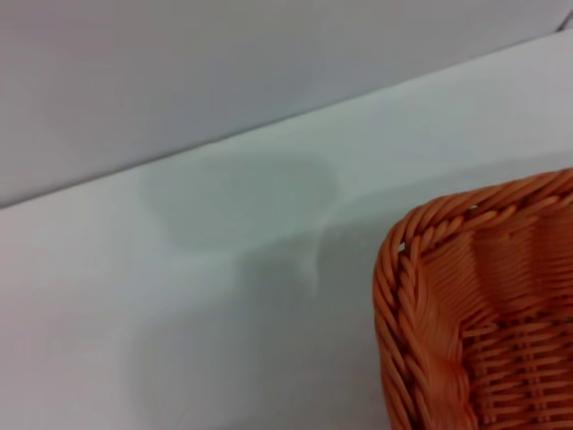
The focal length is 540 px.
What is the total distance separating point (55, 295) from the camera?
0.325 m

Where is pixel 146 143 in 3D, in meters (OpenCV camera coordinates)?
(-0.079, -0.043, 0.322)

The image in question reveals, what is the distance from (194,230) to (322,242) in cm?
7.8

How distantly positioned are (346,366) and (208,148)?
0.518 ft

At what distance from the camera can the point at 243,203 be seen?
1.101ft

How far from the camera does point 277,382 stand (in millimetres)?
302

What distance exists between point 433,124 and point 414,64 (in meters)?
0.039

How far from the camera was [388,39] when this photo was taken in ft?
0.984

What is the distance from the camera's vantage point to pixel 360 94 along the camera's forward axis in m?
0.344

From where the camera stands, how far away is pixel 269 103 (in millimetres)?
322

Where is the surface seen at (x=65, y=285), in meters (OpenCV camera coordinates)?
(-0.127, 0.040, 0.326)

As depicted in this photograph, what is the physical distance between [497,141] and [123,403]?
26.5 cm

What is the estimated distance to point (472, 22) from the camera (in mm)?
315

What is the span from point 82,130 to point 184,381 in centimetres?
14.7

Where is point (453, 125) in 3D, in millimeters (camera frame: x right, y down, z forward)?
(106, -56, 336)

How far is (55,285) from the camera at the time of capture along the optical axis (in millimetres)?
326

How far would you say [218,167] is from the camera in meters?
0.343

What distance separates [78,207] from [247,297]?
121 mm
